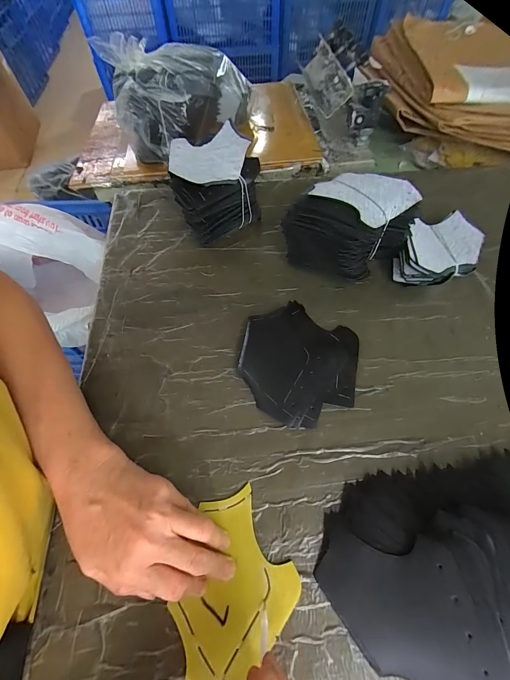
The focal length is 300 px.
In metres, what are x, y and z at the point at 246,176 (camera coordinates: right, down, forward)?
(-0.011, -0.216, 0.402)

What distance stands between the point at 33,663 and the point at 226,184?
1.624ft

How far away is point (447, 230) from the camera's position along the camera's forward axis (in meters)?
0.437

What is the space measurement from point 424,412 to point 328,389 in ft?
0.359

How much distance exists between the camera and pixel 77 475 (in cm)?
23.7

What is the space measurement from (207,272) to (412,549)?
38.2 centimetres

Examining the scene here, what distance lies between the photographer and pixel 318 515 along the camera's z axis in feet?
0.952

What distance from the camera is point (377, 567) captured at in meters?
0.257

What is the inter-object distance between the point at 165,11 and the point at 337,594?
97.90 inches

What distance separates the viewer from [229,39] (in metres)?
1.857

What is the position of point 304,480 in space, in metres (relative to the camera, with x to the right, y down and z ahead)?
(0.049, 0.141, 0.306)

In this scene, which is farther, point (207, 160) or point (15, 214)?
point (15, 214)

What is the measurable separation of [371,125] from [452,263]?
0.342 m

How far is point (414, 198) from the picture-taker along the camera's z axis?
385 millimetres

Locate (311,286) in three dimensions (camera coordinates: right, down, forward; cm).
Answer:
(8.0, -7.5, 42.6)

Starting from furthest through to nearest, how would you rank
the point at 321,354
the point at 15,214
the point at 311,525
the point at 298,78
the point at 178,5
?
the point at 178,5 > the point at 298,78 > the point at 15,214 > the point at 321,354 > the point at 311,525

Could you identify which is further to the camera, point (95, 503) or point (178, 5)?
point (178, 5)

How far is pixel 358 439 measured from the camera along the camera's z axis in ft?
1.069

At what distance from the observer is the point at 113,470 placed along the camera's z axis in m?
0.247

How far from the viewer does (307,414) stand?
33.0cm

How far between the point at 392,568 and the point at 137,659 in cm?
21.6

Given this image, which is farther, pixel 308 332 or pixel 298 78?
pixel 298 78

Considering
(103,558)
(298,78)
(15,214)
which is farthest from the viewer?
(298,78)
